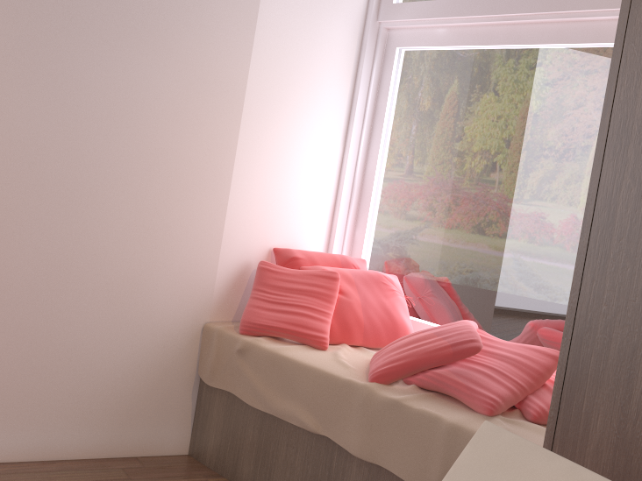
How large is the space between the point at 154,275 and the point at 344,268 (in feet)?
2.55

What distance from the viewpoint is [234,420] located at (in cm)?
288

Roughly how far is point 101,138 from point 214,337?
855 millimetres

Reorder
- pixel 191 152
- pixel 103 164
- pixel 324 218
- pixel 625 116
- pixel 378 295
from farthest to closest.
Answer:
pixel 324 218, pixel 378 295, pixel 191 152, pixel 103 164, pixel 625 116

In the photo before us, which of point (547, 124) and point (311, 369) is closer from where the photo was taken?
point (311, 369)

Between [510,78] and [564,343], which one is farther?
[510,78]

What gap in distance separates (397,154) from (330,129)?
310 millimetres

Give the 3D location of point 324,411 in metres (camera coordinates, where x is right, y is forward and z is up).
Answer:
(0.01, 2.55, -0.55)

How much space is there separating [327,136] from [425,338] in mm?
1122

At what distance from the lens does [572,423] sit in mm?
2002

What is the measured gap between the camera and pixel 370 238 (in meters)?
3.43

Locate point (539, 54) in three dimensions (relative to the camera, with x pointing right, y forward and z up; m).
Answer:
(0.81, 2.92, 0.69)

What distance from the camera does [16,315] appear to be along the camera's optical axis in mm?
2616

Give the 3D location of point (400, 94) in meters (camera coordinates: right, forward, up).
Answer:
(0.34, 3.36, 0.63)

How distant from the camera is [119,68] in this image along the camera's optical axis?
8.79ft

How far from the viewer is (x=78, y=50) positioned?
8.50ft

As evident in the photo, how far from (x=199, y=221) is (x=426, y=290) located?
97cm

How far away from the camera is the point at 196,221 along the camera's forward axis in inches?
115

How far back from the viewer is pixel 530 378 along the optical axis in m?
2.42

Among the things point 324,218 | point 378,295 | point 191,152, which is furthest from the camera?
point 324,218

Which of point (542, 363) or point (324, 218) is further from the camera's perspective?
point (324, 218)

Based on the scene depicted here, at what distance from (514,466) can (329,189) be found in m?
2.16

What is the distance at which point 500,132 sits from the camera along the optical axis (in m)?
3.01
